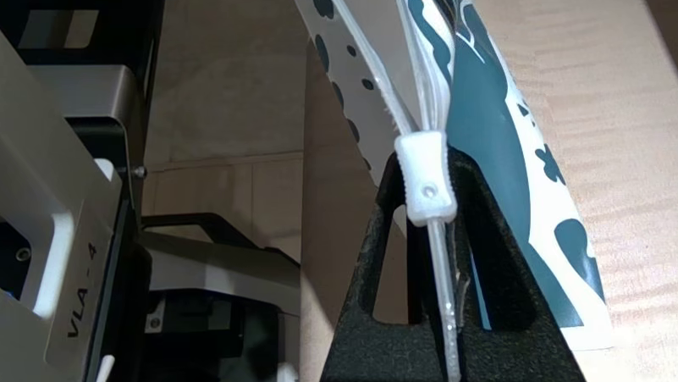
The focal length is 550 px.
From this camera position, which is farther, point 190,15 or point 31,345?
point 190,15

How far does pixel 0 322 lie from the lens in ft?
0.85

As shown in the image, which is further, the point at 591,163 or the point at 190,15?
the point at 190,15

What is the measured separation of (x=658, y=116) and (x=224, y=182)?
0.84 metres

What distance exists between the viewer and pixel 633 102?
27.7 cm

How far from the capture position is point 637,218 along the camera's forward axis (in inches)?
9.47

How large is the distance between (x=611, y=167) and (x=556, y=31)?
0.317 ft

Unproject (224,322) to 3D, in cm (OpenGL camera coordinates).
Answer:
(-15.8, -18.3, -78.1)

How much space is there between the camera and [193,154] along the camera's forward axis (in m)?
1.08

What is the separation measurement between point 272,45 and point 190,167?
352 mm

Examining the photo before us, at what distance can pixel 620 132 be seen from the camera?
0.27m

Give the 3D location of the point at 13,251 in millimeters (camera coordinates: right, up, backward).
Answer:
(-214, -40, -376)

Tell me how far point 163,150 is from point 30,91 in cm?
82.7

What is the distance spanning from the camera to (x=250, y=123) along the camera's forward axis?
1.10 meters

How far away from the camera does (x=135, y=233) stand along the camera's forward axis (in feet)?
1.39

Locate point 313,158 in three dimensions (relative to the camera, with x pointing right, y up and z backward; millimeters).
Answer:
(-13, 17, -284)

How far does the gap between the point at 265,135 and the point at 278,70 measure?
181 millimetres

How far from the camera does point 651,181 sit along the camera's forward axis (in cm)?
25.1

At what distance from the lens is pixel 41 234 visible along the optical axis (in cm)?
34.3

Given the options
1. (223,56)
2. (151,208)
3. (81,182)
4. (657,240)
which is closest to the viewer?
(657,240)

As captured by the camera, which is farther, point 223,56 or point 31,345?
point 223,56

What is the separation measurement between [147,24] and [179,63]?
2.597 ft

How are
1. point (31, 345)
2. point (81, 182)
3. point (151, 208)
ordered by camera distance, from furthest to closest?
point (151, 208)
point (81, 182)
point (31, 345)
